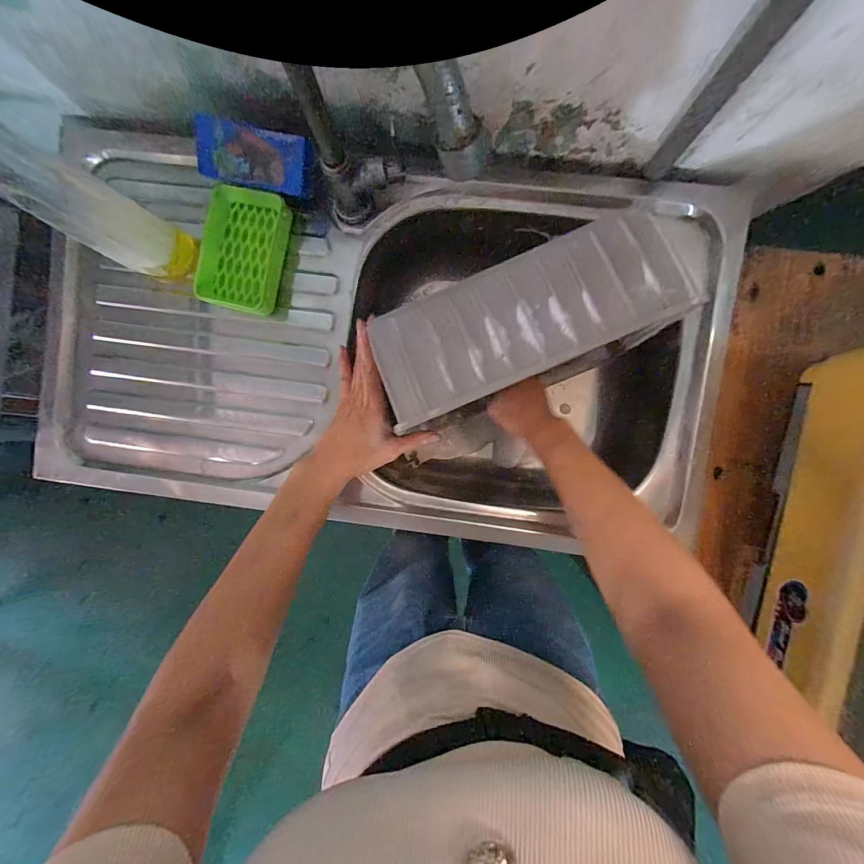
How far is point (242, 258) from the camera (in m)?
0.392
